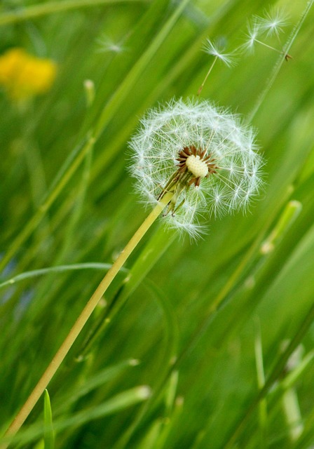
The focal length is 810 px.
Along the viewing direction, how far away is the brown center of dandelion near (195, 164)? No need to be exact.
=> around 0.28 meters
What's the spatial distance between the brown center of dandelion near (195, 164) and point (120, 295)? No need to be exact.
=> around 0.07 meters
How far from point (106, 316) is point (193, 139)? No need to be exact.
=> around 0.08 meters
